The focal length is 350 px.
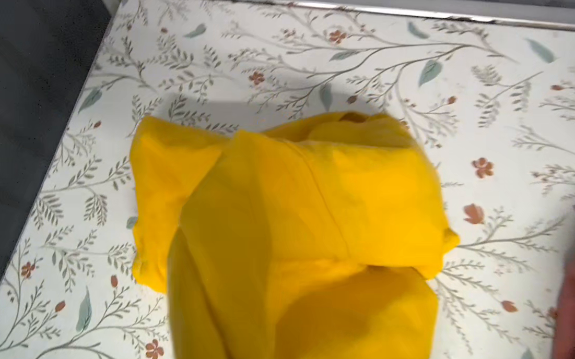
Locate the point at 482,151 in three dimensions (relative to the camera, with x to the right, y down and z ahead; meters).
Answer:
(0.163, -0.024, 0.330)

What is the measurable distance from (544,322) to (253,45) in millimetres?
323

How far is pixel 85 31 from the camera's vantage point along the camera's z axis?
389mm

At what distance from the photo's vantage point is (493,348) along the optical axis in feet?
0.939

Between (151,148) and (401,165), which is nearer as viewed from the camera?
(401,165)

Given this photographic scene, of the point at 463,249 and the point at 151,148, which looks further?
the point at 463,249

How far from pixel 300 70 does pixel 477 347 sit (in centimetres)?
25.6

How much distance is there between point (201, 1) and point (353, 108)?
0.685ft

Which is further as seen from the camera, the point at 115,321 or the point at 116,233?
the point at 116,233

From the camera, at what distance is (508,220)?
1.027 ft

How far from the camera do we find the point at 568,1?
396mm

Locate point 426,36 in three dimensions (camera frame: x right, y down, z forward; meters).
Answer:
(0.134, -0.134, 0.366)

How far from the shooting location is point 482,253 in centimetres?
30.5

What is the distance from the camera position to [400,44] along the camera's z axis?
363 mm

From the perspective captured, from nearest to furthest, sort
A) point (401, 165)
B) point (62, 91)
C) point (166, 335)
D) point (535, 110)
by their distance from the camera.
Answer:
point (401, 165), point (166, 335), point (535, 110), point (62, 91)

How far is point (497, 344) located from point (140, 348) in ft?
0.874

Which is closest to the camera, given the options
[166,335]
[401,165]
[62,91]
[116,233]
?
[401,165]

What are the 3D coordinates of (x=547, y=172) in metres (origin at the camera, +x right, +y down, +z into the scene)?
(0.207, -0.007, 0.325)

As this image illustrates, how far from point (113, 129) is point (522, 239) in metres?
0.368

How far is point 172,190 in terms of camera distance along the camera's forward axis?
257 mm

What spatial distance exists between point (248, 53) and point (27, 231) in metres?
0.272

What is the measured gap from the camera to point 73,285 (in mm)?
288

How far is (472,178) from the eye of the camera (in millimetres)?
323
